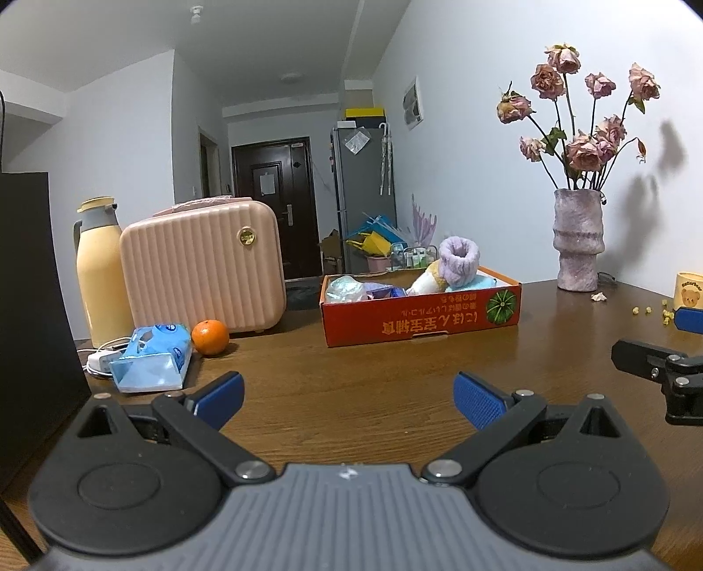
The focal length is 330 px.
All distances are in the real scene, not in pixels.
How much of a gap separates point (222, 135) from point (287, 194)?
1346mm

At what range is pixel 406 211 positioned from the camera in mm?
2833

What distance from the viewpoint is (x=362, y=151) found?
9.825 feet

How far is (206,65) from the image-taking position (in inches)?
102.51

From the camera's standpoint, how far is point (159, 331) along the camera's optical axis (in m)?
0.441

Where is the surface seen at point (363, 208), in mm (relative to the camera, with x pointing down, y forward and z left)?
(-828, 3130, -128)

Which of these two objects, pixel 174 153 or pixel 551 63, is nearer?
pixel 551 63

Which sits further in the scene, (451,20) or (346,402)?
(451,20)

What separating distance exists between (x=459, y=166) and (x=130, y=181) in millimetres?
2642

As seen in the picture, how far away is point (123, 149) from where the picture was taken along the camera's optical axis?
7.281ft

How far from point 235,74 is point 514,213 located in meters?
3.449

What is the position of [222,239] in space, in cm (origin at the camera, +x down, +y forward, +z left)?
(-9.2, 52.7, 21.7)

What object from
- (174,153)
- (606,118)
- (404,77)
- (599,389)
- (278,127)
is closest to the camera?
(599,389)

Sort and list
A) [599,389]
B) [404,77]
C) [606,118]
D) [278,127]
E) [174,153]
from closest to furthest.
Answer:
[599,389], [606,118], [404,77], [174,153], [278,127]

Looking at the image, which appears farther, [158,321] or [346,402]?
[158,321]

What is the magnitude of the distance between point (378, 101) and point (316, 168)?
168.8cm

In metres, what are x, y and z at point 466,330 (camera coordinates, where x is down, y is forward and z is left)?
(0.059, 0.506, -0.188)

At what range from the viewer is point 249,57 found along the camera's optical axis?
265.2 centimetres

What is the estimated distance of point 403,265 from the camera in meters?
2.267

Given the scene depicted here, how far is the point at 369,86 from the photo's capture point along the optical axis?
3380mm

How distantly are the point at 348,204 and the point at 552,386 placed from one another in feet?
9.696

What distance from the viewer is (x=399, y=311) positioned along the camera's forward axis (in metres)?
0.491

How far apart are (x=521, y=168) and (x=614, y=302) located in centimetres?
79.0
